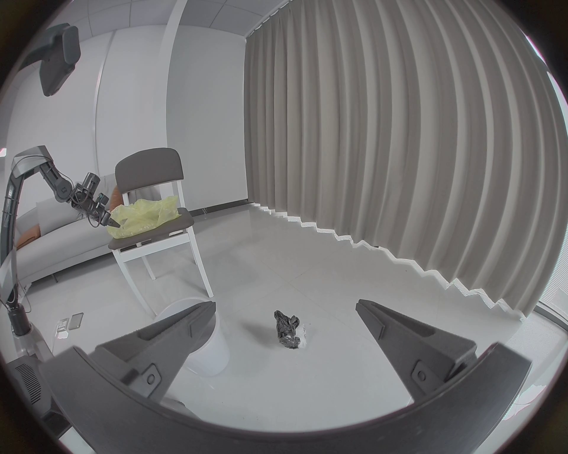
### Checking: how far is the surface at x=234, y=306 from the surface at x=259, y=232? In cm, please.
I get 89.4 centimeters.

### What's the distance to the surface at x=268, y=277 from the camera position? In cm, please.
91.9 centimeters.

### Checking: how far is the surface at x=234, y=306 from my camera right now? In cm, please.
About 70.6 centimeters.

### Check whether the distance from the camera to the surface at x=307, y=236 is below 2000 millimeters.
Yes

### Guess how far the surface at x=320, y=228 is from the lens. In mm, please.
Somewhere near 1525 millimeters.

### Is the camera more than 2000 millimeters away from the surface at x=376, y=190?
No

